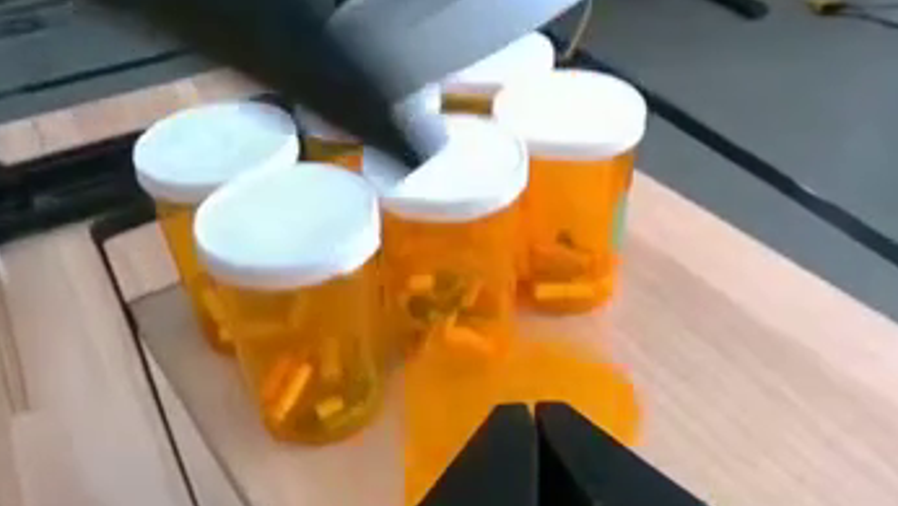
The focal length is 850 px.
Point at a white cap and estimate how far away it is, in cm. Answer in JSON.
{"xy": [286, 234], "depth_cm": 19.8}
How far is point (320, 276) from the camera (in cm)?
19.5
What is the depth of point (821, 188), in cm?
205.6
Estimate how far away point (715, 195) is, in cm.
203.5
